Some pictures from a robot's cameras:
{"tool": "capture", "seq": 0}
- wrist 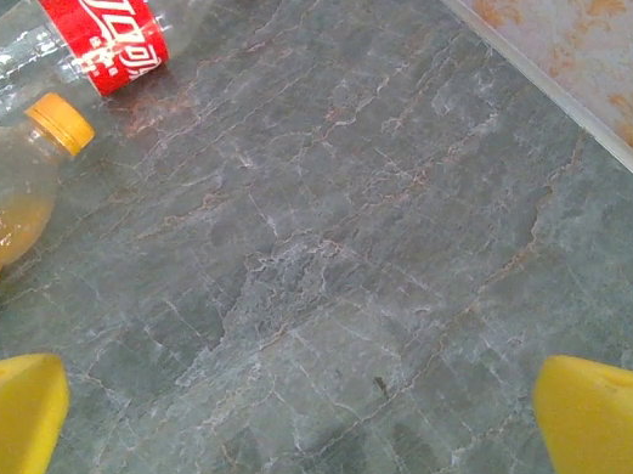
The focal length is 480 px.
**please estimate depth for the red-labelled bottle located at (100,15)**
10 inches

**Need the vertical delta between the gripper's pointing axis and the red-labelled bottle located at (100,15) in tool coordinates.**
up: 2 inches

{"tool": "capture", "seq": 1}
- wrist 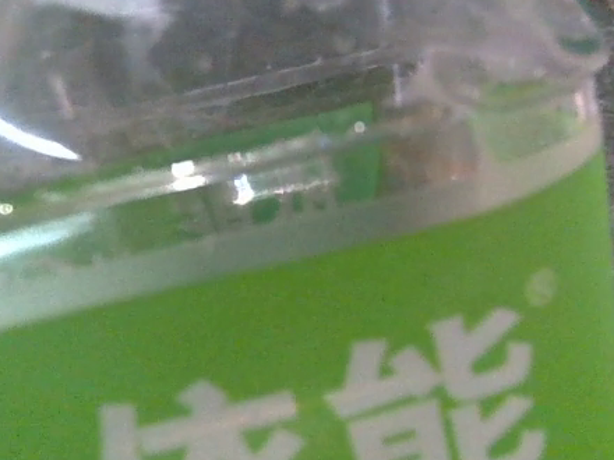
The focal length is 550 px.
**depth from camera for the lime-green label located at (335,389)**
2 inches

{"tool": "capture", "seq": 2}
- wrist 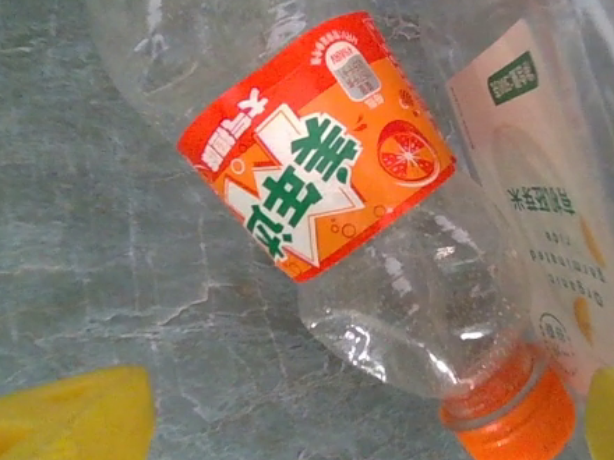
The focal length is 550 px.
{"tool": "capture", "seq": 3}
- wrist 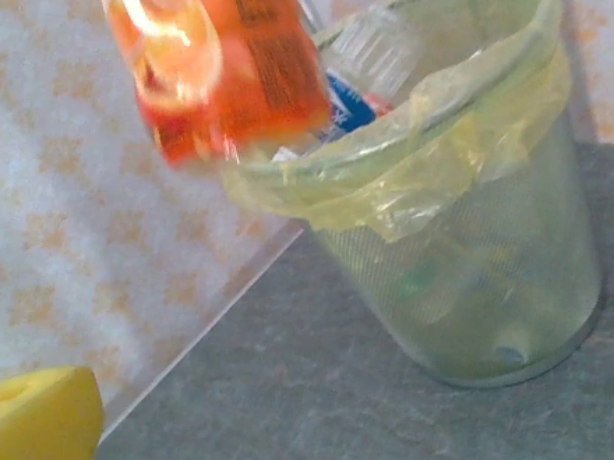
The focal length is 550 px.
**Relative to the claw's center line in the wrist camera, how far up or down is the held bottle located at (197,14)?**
up: 2 inches

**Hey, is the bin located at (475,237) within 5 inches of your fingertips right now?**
nope

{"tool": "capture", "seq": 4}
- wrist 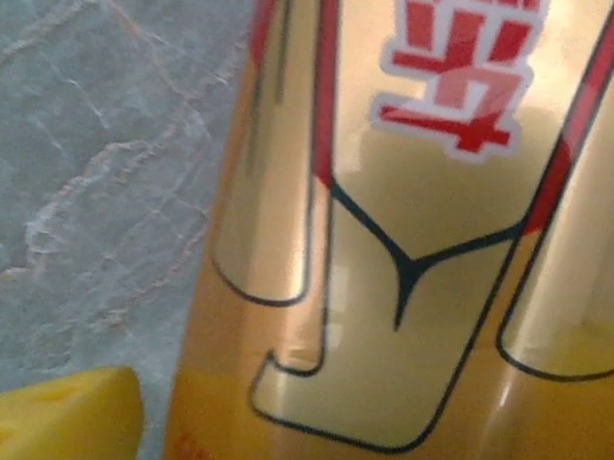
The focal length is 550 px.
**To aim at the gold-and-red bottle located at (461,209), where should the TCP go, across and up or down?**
right: 0 inches, up: 2 inches

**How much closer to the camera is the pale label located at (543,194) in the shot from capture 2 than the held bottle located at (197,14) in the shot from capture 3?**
2 inches

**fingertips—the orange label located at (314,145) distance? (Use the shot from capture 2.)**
2 inches

